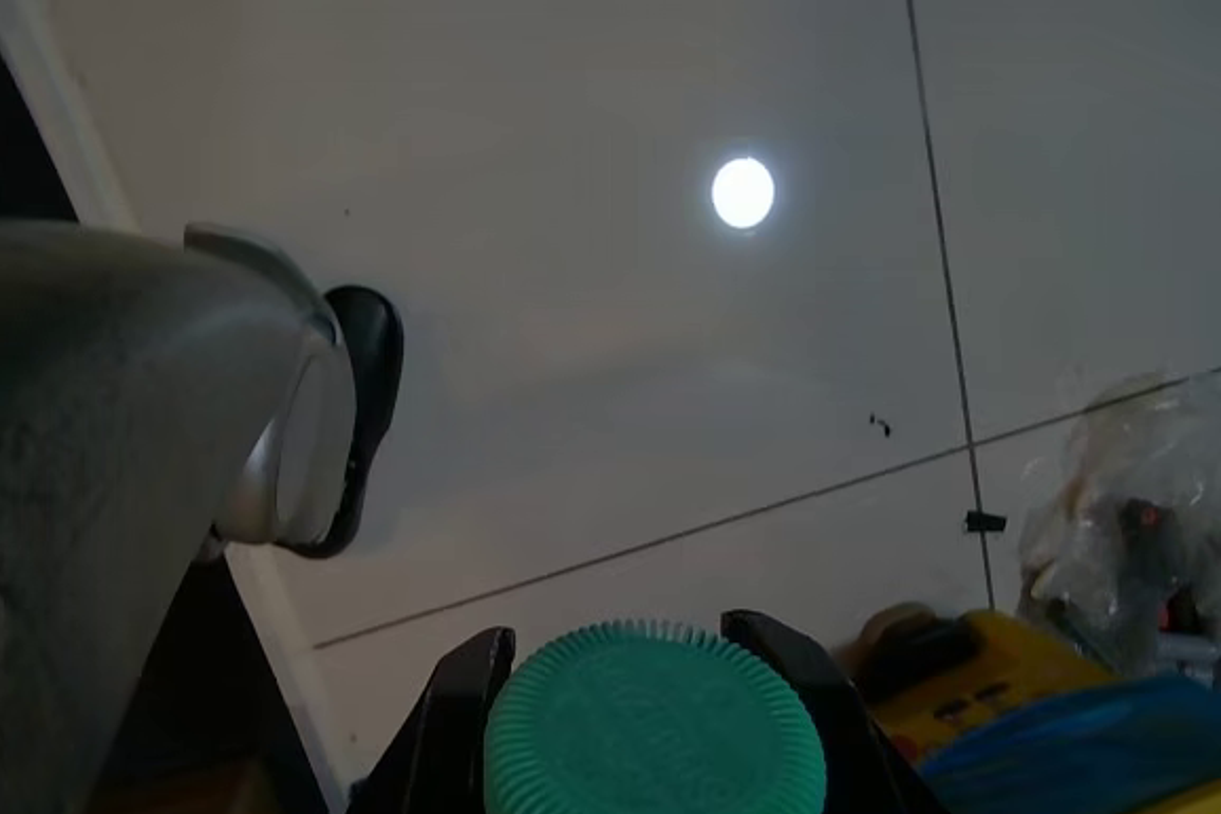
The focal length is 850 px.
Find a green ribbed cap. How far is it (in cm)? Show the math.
Position in the image: (655, 772)
Edges: (486, 803), (822, 803)
Size in the image = 822 − 486 = 336 px
Actual size ≈ 2.6 cm
Depth = focal length × actual size ÷ size in the image = 850 × 2.6 ÷ 336 = 6.6 cm
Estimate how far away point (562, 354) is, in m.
0.64
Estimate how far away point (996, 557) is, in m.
0.72
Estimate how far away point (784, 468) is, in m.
0.68
